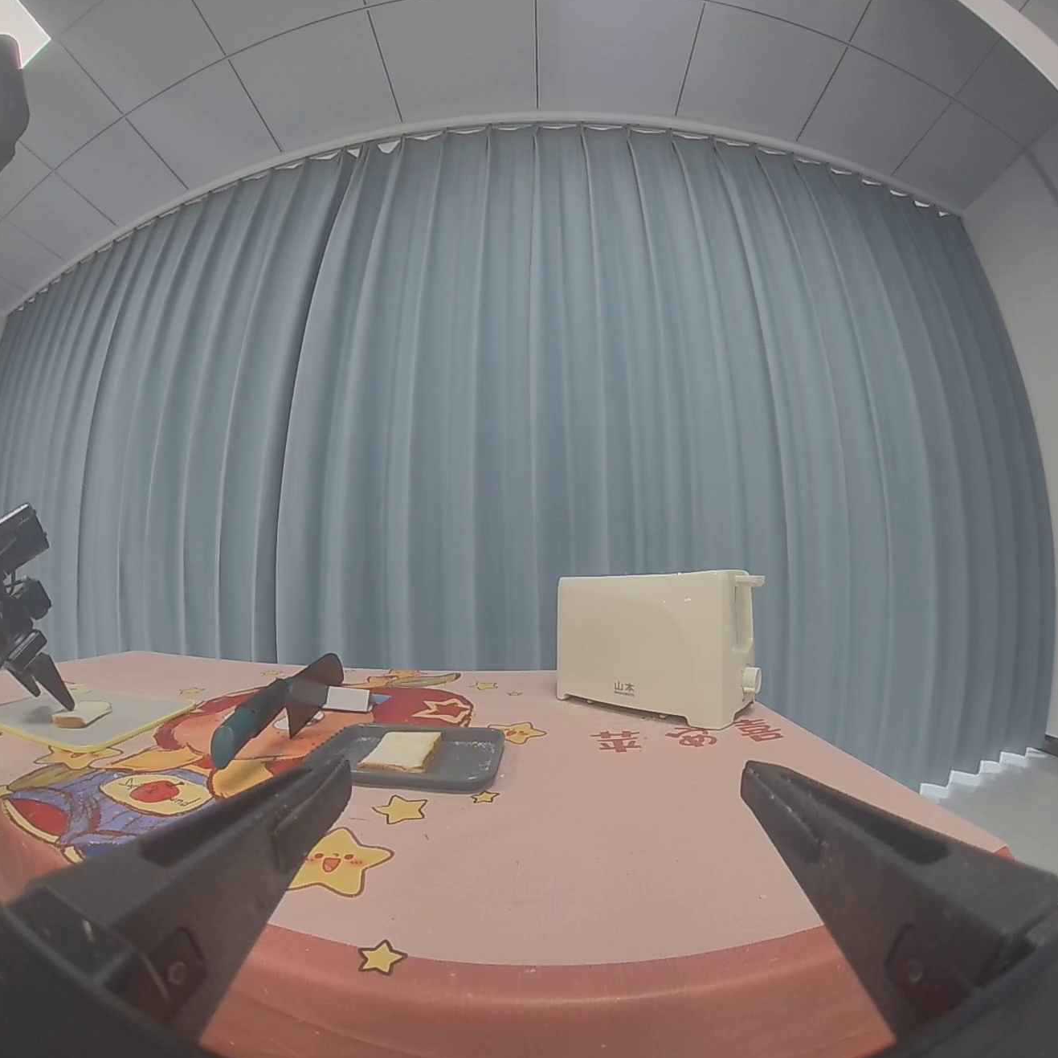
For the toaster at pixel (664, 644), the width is 0.15 metres.
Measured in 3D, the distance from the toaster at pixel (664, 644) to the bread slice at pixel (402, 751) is 0.28 metres.
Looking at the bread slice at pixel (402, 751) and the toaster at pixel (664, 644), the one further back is the toaster.
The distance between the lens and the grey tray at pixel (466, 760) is 0.33 metres.
